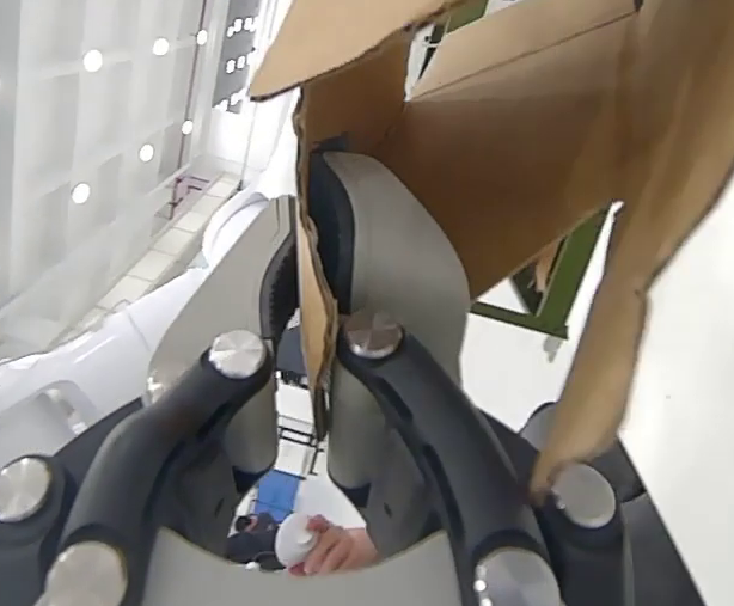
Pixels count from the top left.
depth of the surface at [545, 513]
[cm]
7.5
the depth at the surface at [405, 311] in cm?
10.0
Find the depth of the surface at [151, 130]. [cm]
589.8
